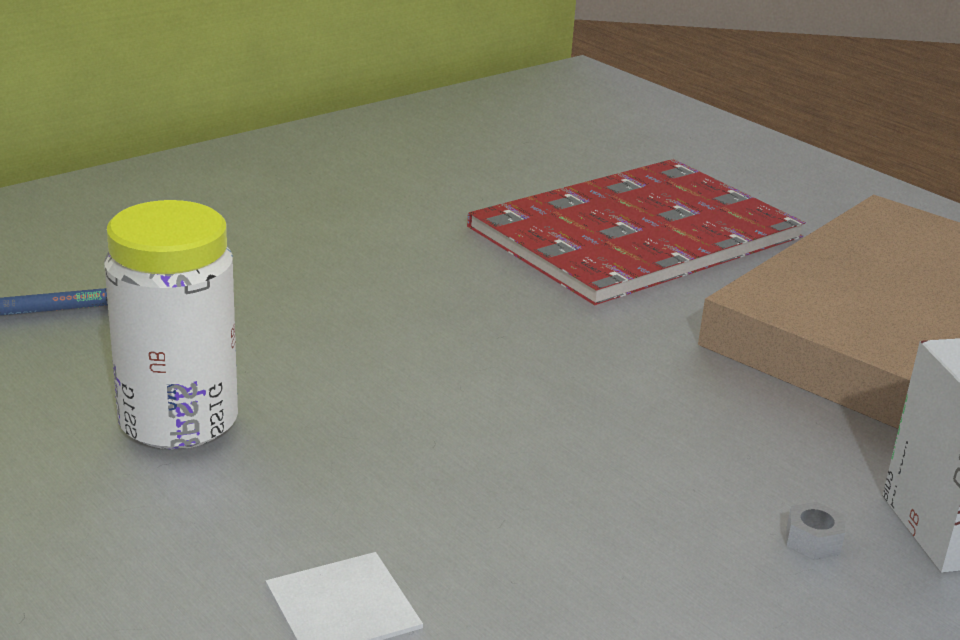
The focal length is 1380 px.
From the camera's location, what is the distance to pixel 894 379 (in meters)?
0.76

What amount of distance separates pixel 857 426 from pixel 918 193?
1.194 ft

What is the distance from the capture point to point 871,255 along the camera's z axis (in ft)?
2.91

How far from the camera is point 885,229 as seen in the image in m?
0.93

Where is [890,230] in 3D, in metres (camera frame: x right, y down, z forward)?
(0.276, -0.060, 0.924)

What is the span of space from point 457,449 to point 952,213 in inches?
19.90

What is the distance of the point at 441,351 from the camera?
0.82m

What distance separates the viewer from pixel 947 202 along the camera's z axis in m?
1.06

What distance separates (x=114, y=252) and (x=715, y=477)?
0.33 m

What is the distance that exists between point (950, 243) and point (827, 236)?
8.2cm

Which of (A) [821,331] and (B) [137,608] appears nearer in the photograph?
(B) [137,608]

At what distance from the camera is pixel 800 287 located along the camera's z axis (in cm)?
84.2

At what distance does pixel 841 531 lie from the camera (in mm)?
660

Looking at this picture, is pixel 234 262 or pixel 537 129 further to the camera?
pixel 537 129

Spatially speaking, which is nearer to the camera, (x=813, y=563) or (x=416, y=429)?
(x=813, y=563)

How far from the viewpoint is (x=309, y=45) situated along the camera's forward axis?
1.15 metres

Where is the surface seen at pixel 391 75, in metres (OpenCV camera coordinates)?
(-0.078, -0.216, 1.216)
